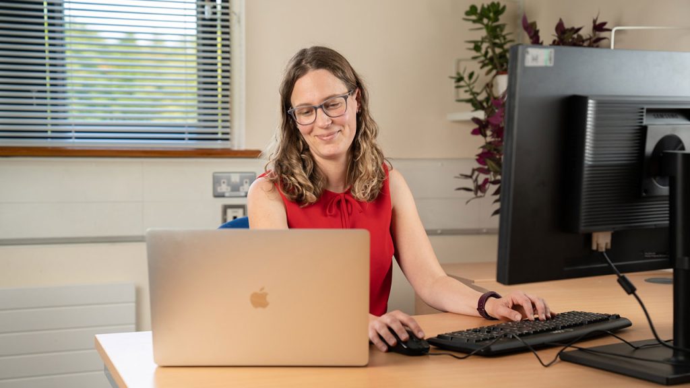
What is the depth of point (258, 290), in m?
1.236
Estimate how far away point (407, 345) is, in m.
1.371
